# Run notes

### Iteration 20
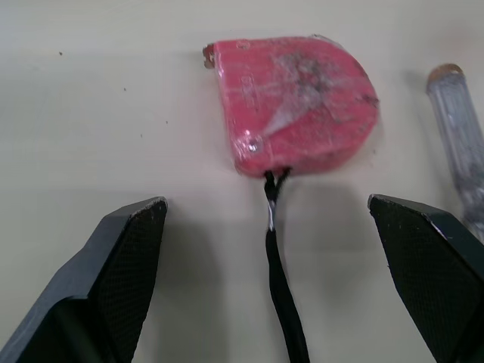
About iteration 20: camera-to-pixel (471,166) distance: 11 centimeters
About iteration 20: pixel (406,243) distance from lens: 8 centimeters

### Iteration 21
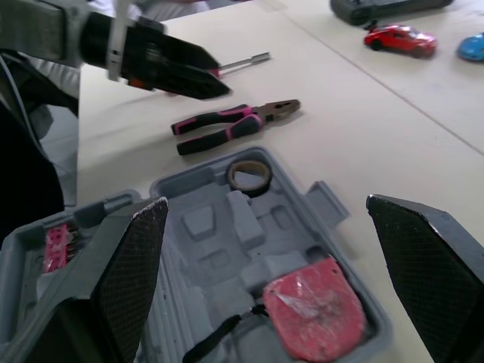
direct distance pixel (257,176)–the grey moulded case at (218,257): 9 centimeters

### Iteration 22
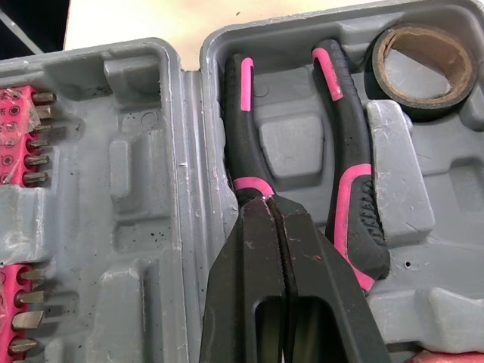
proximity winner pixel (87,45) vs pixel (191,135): Pixel (191,135)
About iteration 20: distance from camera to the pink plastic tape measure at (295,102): 10 centimeters
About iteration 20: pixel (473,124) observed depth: 11 centimeters
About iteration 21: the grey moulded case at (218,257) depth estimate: 23 centimeters
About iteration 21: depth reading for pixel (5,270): 24 centimeters
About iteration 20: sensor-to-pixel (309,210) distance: 11 centimeters
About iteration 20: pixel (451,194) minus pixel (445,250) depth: 5 centimeters
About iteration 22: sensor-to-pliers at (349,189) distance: 11 centimeters
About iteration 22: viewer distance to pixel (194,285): 10 centimeters
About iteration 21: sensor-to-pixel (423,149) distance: 29 centimeters
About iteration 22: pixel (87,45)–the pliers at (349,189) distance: 15 centimeters
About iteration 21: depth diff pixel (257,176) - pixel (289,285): 8 centimeters
